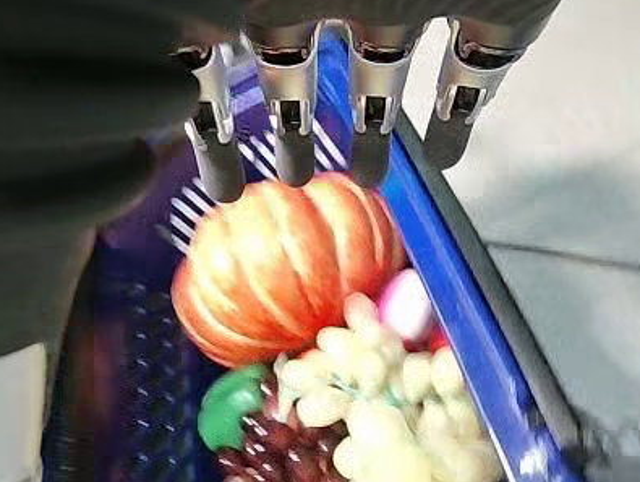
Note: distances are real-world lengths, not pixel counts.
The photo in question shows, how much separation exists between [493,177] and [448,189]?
1.574 feet

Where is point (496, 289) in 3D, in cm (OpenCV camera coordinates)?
(8.7, 2.4, 24.9)

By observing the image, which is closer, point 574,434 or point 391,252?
point 574,434

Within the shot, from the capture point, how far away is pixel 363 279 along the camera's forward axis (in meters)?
0.446

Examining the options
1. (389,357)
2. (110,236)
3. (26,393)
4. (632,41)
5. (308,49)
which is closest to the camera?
(26,393)

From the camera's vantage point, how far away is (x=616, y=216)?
0.622 metres

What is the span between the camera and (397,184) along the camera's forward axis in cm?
30.2

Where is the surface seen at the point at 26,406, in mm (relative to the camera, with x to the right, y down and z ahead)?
(-39, 22, 67)

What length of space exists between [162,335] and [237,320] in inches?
4.18

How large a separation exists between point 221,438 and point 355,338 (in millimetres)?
169

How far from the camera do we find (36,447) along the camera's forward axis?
0.233ft

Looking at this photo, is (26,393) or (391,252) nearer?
(26,393)

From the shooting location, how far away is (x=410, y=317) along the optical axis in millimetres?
429

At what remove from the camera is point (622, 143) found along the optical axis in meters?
0.670

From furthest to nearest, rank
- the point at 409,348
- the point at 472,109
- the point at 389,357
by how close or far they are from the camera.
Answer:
the point at 409,348, the point at 389,357, the point at 472,109

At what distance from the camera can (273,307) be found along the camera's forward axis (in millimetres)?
424

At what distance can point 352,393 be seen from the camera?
0.335 metres

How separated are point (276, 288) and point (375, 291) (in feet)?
0.310

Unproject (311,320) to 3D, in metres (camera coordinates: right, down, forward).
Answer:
(-0.007, 0.070, 0.438)

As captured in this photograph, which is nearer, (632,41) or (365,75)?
(365,75)

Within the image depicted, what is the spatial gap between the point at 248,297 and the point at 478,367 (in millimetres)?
229

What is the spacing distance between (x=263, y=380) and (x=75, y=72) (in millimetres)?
405

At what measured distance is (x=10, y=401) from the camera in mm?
64
